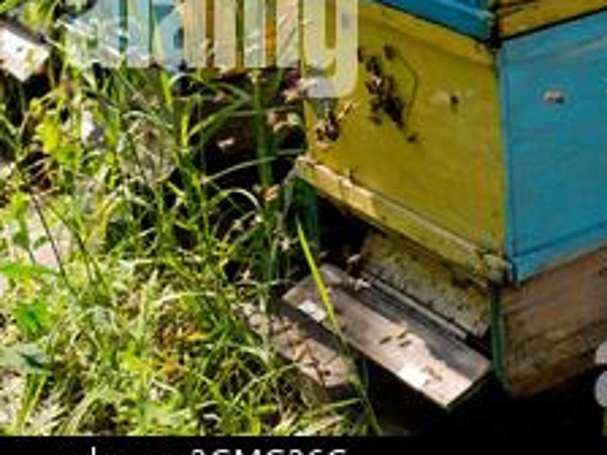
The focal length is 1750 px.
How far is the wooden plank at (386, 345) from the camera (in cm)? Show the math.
Opposite edges: (304, 278), (473, 390)
Real size ≈ 32.6 cm
Size in pixels = sqrt((473 - 304)^2 + (390 - 278)^2) = 203 px
Depth = focal length * real size / size in pixels = 1750 * 32.6 / 203 = 281.0 cm
